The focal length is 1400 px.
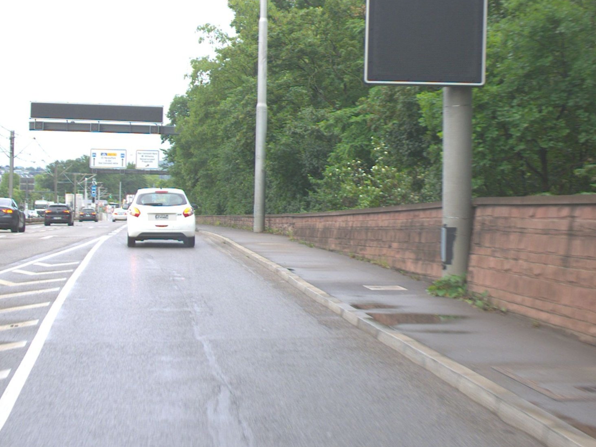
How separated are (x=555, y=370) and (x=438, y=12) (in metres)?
7.57

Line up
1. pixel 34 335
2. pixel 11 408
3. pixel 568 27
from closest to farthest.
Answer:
1. pixel 11 408
2. pixel 34 335
3. pixel 568 27

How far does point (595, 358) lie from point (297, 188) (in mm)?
36204

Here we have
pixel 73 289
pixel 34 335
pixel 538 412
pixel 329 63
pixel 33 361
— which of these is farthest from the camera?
pixel 329 63

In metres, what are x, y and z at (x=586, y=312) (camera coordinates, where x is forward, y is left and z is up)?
(12.90, -2.65, -0.81)

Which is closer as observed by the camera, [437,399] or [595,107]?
[437,399]

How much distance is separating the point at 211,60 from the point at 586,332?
58.4 m

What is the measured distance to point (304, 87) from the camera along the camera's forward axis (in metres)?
57.4

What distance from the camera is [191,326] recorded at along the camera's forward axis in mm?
14832

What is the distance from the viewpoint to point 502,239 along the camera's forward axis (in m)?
16.4

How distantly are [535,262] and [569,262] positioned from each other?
1.32m

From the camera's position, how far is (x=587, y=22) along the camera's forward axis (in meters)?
23.4

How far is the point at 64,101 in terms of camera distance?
261ft

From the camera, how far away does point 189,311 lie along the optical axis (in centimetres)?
1657

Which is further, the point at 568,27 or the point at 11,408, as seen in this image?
the point at 568,27

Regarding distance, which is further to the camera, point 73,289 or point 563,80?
point 563,80

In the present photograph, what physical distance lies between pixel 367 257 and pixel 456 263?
28.2ft

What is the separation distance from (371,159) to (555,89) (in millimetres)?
12069

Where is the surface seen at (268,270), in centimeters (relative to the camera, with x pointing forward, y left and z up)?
(2376, 50, -79)

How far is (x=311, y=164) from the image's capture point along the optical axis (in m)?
46.8

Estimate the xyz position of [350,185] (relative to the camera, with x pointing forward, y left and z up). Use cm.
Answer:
(3781, -142, 102)

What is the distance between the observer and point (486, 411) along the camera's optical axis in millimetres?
9605

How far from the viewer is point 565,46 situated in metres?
23.6
